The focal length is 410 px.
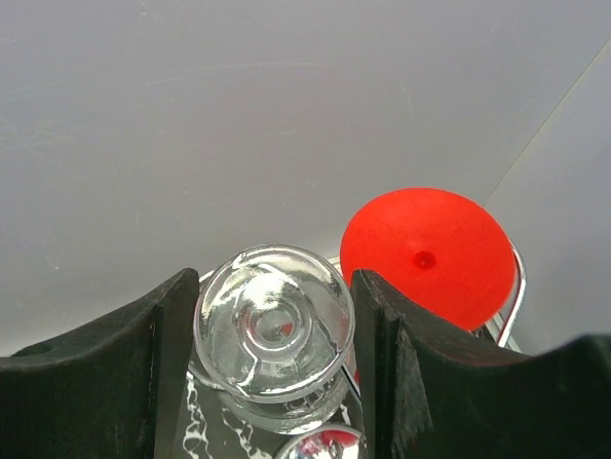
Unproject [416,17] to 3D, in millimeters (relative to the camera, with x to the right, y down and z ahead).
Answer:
(84, -161, 306)

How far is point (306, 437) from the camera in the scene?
0.421 metres

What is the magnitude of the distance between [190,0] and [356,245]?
0.606 feet

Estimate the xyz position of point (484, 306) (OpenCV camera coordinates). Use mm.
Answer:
(72, 31, 162)

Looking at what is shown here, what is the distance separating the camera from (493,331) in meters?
0.526

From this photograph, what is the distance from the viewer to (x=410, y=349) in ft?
0.256

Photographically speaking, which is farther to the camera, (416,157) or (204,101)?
(416,157)

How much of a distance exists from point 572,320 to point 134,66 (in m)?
0.511

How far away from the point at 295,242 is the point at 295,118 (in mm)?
198

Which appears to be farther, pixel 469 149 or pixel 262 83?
pixel 469 149

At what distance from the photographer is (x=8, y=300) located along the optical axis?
1.335 ft

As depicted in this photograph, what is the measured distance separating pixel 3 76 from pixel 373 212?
0.239 metres

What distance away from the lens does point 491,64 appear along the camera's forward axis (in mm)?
368

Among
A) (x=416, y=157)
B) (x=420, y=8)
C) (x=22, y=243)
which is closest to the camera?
(x=420, y=8)

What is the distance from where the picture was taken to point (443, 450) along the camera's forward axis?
68mm

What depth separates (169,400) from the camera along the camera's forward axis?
10.4cm

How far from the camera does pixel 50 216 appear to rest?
13.42 inches

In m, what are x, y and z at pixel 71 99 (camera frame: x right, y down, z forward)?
(-0.159, -0.088, 0.268)

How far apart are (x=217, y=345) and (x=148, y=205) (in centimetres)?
26.9

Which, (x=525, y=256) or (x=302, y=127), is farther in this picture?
(x=525, y=256)

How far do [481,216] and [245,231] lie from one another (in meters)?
0.311

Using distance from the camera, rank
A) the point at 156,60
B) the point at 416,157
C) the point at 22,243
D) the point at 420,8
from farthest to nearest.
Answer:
the point at 416,157 → the point at 22,243 → the point at 420,8 → the point at 156,60

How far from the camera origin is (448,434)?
0.211 feet
